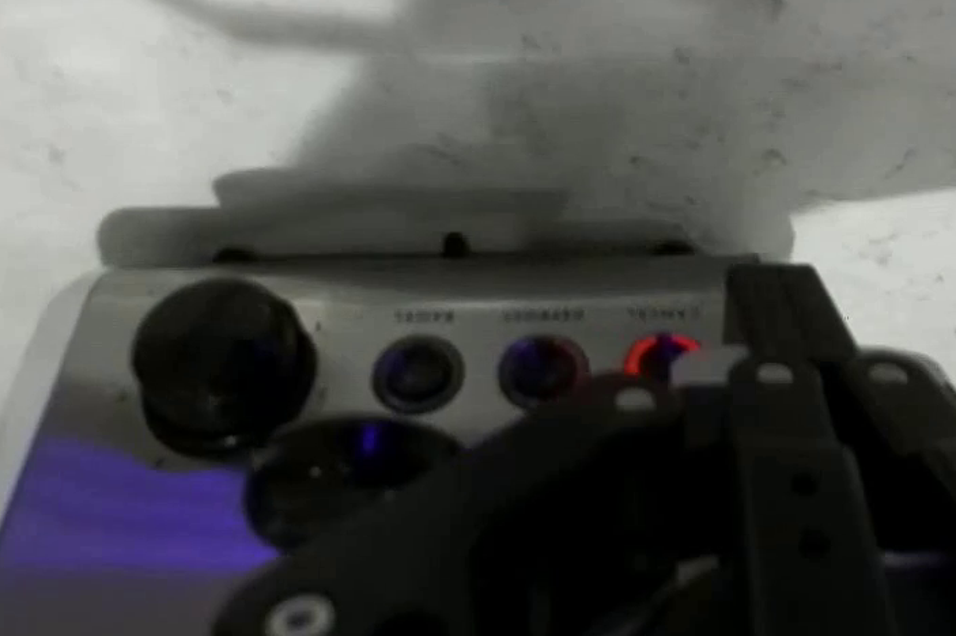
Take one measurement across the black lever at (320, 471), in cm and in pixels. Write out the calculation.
Actual size ≈ 2.9 cm
Edges: (246, 515), (407, 422)
Apparent size = sqrt((407 - 246)^2 + (515 - 422)^2) = 186 px
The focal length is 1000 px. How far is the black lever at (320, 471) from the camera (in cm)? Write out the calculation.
Distance from the camera = focal length * actual size / apparent size = 1000 * 2.9 / 186 = 15.6 cm
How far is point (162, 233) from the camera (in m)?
0.220
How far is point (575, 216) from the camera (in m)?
0.220
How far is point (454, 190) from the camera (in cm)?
21.2
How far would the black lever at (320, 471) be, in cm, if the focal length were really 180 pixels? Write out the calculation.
Distance from the camera = focal length * actual size / apparent size = 180 * 2.9 / 186 = 2.8 cm
